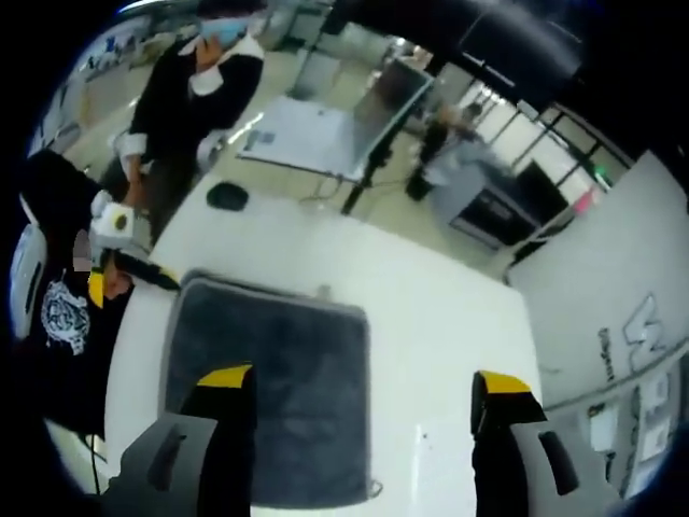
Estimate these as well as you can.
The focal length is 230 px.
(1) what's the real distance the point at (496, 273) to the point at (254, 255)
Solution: My estimate is 254.9 centimetres.
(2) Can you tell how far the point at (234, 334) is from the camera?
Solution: It's roughly 30.0 centimetres from the lens.
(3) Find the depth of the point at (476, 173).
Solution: It's about 170.1 centimetres away.
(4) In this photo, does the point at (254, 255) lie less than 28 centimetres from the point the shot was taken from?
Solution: no
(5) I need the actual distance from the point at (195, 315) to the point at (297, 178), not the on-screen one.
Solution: ~151.9 centimetres
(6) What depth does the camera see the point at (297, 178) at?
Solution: 158.1 centimetres.
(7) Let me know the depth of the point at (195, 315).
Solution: It's 28.0 centimetres away.
